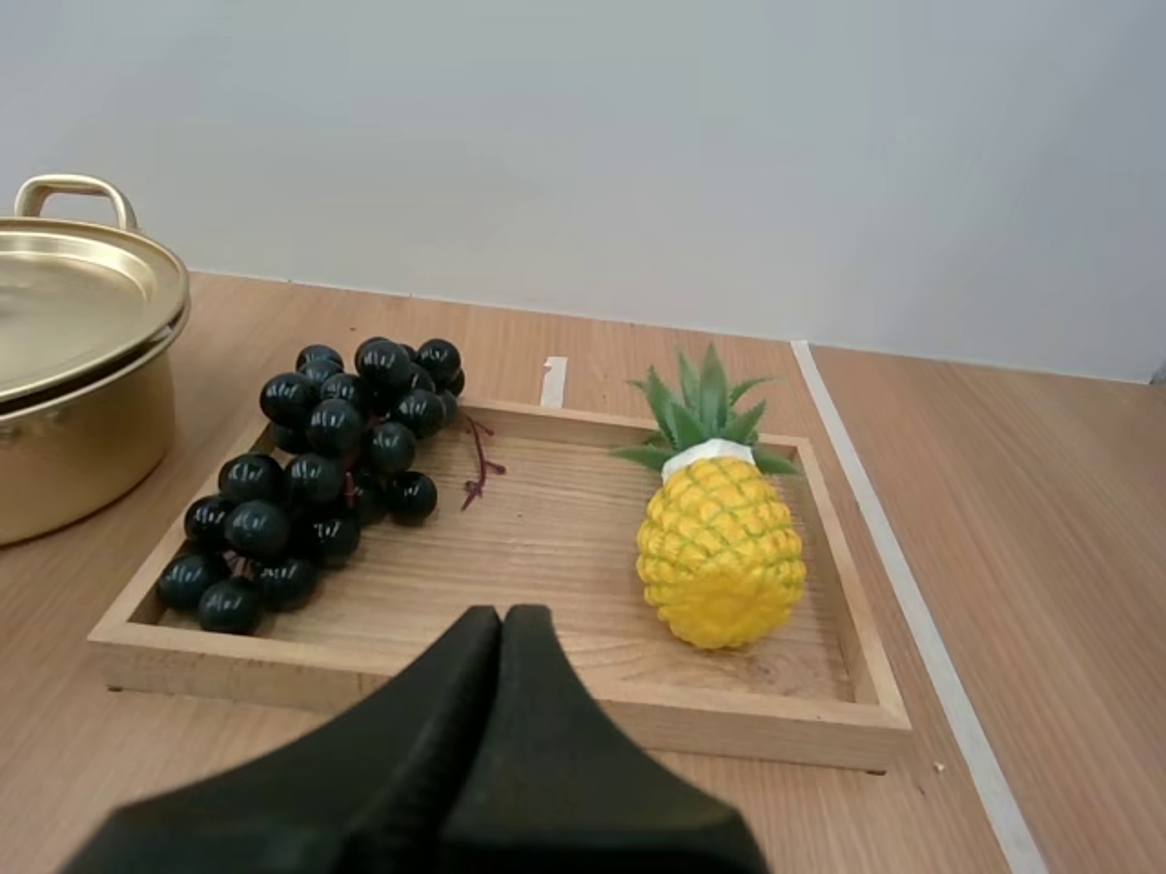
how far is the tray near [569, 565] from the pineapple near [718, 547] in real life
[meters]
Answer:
0.080
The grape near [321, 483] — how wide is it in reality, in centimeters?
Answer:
2.0
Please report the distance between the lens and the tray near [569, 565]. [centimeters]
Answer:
28.8
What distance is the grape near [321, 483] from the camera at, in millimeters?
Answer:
251
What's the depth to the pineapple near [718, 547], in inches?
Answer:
9.0
